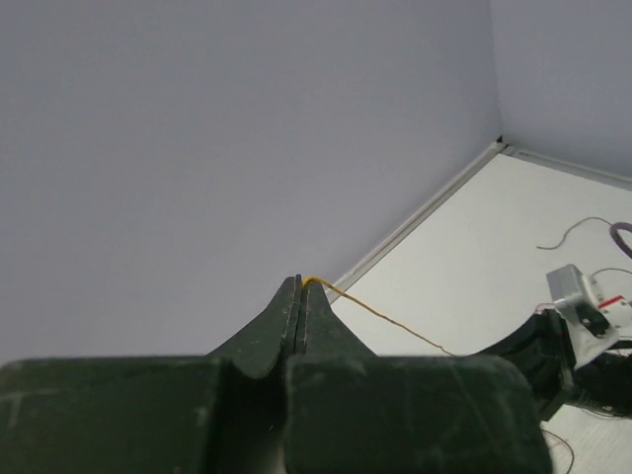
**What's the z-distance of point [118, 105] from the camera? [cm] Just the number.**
51.0

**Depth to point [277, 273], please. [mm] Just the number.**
801

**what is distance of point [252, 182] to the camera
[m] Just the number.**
0.674

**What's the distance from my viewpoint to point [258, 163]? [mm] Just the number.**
664

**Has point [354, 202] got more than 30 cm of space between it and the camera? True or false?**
true

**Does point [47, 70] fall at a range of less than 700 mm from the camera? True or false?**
true

